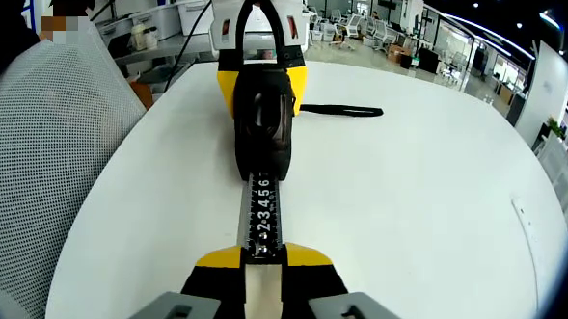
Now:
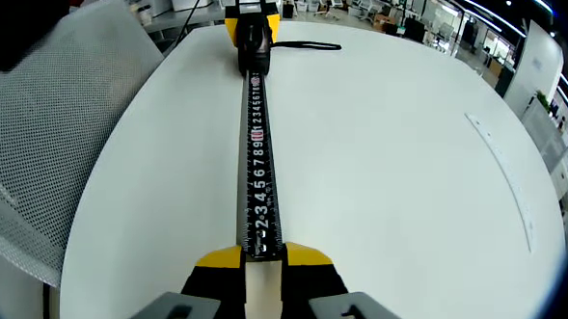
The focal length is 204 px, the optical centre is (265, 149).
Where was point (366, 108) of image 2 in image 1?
[423, 243]
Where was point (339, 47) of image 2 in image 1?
[380, 112]
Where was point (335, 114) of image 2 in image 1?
[382, 269]
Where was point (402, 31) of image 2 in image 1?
[416, 62]
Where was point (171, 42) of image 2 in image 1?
[179, 69]
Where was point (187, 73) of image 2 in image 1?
[164, 154]
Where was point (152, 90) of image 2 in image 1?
[116, 177]
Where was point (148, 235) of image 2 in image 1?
out of view
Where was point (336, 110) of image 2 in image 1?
[384, 260]
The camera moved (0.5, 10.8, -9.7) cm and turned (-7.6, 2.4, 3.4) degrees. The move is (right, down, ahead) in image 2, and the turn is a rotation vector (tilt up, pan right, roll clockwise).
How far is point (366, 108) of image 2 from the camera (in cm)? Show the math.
In image 1: (423, 243)
Lens distortion: too large to triangulate
Depth ~ 23.3 cm
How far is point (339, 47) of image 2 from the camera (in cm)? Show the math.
In image 1: (380, 112)
Lens distortion: too large to triangulate
Depth ~ 36.5 cm
